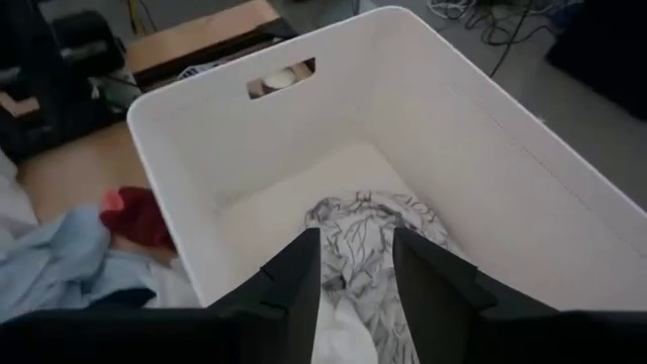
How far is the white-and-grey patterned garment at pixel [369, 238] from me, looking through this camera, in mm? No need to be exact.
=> 369
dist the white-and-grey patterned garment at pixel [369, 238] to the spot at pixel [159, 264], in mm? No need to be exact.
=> 272
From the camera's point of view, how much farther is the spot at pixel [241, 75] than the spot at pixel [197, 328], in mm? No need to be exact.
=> 265
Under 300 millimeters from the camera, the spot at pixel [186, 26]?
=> no
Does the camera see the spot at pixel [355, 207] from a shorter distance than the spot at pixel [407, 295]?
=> no
